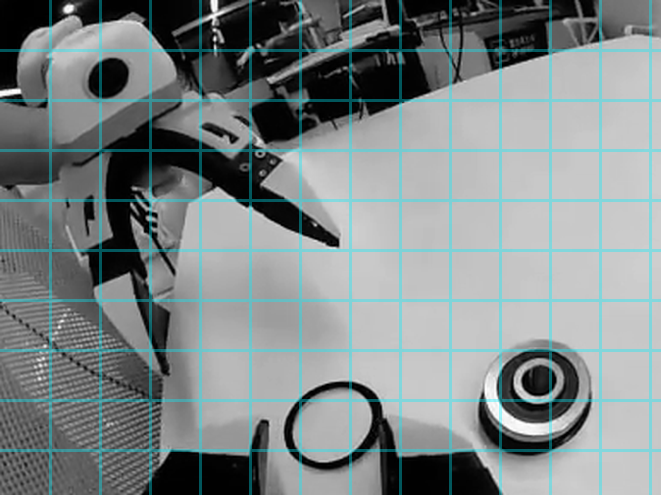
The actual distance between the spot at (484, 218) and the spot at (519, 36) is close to 2054 mm.
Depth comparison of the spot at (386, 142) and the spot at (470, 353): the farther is the spot at (386, 142).
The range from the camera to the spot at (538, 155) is 270 mm.
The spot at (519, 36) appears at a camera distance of 1597 mm.
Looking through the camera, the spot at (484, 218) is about 228 mm away.
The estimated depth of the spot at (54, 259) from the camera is 208 mm.
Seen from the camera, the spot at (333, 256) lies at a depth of 257 mm.
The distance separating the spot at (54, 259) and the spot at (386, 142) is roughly 362 mm.
